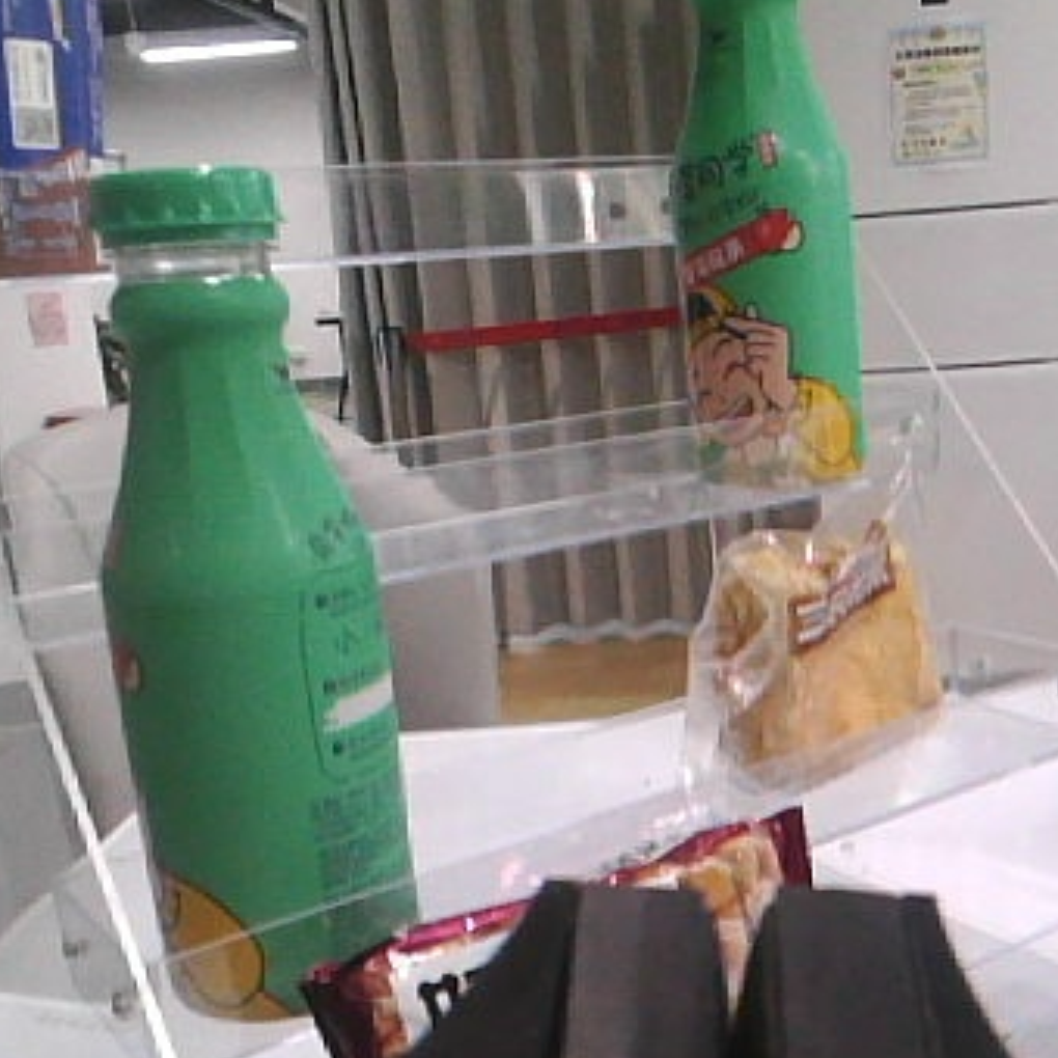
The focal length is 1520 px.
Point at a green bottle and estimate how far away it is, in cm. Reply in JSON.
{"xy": [244, 595], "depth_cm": 35.7}
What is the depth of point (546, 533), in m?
0.488
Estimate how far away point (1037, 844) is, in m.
0.720
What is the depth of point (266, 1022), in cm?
38.0
